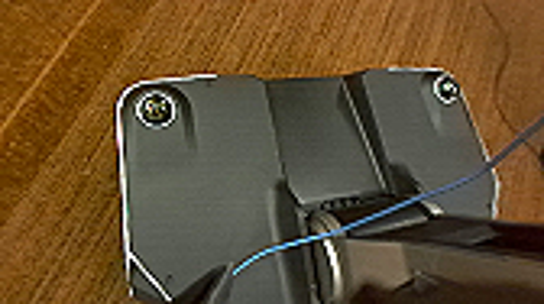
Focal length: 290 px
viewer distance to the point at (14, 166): 61.5 cm
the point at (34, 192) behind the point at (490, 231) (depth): 34.3 cm
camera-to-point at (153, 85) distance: 43.9 cm
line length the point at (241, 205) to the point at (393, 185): 27.1 cm
